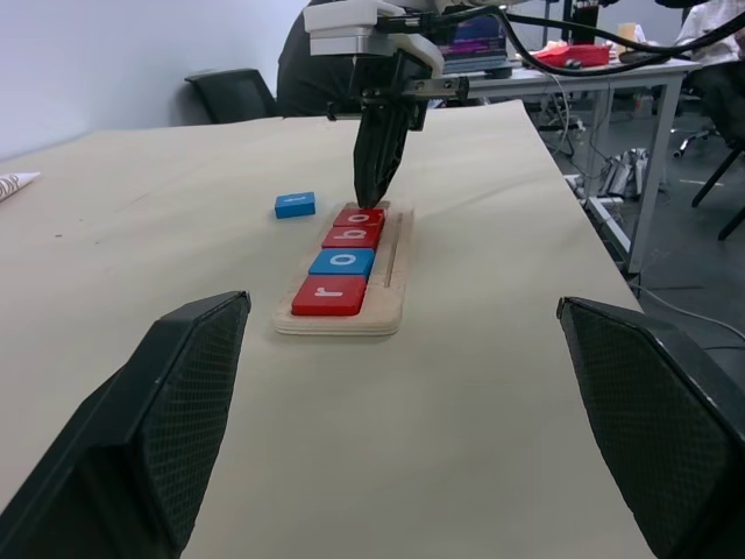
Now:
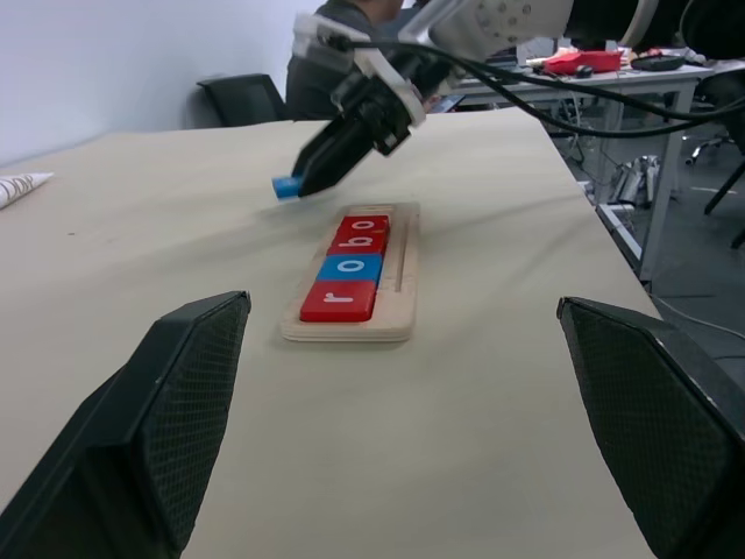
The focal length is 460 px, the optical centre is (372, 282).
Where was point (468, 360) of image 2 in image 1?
[460, 355]
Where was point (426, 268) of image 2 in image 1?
[418, 264]
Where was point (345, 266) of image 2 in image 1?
[337, 259]
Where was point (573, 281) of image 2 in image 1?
[562, 275]
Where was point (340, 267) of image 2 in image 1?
[333, 260]
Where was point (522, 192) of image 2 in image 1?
[511, 187]
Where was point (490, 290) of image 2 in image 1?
[481, 285]
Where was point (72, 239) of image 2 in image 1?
[62, 239]
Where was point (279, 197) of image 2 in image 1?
moved
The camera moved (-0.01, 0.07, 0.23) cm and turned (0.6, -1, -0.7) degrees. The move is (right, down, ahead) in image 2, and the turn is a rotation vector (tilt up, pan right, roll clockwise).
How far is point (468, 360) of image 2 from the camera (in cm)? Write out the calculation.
Same point in image 1: (460, 355)
Lens distortion: small
Without the rotation = (460, 355) rotated by (-0.6, 1, 0.7) degrees = (468, 361)
Shift in y = 361 - 360 = 1 px, too small to triangulate
Estimated depth ≈ 20.6 cm
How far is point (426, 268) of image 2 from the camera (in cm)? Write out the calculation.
Same point in image 1: (418, 264)
Lens distortion: small
Without the rotation = (418, 264) rotated by (-0.6, 1, 0.7) degrees = (426, 269)
Shift in y = 269 - 268 = 1 px, too small to triangulate
Estimated depth ≈ 28.6 cm
